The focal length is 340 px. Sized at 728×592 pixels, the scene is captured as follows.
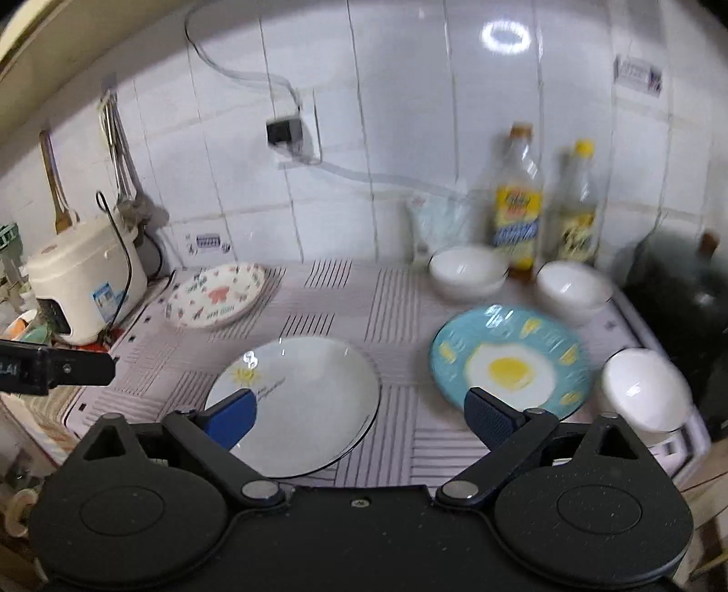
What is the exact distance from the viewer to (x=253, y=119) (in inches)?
20.14

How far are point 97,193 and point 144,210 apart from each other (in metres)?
0.203

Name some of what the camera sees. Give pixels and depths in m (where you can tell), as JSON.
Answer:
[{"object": "blue fried-egg plate", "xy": [510, 360], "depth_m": 0.403}, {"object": "dark lidded pot", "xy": [687, 292]}, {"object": "white rice cooker", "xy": [84, 280], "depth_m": 0.470}, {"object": "pink patterned plate", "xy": [216, 294], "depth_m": 0.614}, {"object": "sun", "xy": [245, 375], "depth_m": 0.412}]

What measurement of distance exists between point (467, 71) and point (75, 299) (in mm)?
790

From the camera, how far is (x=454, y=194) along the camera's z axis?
21.00 inches

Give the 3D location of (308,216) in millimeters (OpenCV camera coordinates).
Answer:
(-103, -187, 623)

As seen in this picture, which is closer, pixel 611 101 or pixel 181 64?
pixel 611 101

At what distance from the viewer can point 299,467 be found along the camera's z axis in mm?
323

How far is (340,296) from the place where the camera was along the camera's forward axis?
0.567 meters

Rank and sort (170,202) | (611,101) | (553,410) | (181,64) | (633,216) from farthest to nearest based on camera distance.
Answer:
(170,202) > (633,216) > (181,64) > (611,101) > (553,410)

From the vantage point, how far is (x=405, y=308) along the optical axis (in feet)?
1.717

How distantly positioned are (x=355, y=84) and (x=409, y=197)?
0.219 metres

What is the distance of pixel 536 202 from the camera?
0.458 meters

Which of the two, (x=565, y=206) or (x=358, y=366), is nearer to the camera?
(x=358, y=366)

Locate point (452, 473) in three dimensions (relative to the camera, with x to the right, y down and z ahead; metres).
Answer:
(0.089, 0.156, 0.300)

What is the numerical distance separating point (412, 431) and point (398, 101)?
48.9cm

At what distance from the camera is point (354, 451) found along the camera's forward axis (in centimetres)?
33.6

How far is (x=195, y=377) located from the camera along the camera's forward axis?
44.4 cm
